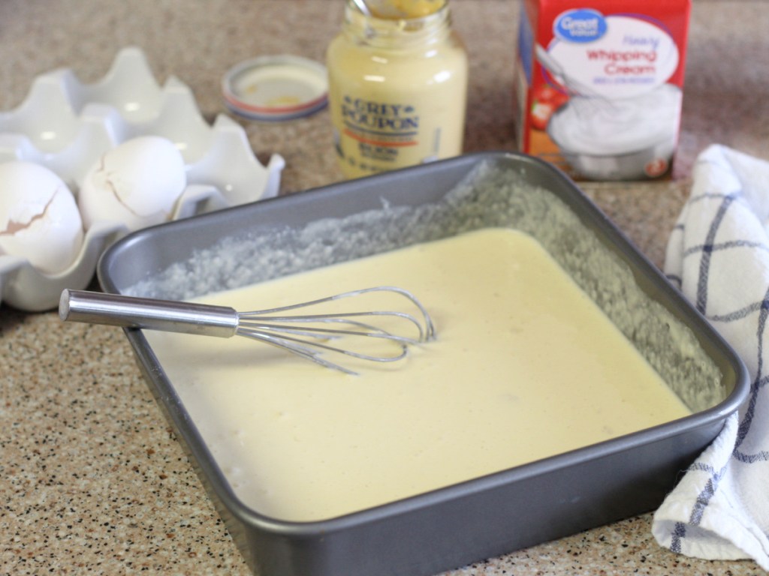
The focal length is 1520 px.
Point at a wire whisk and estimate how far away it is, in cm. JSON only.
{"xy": [267, 322], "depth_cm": 64.2}
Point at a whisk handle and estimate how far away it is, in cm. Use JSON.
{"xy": [148, 314], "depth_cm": 58.4}
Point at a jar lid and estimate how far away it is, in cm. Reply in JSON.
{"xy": [276, 88], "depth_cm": 83.9}
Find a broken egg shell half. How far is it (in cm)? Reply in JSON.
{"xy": [134, 184], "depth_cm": 67.8}
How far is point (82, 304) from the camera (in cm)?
57.6
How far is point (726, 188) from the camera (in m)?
0.674
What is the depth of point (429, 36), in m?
0.698
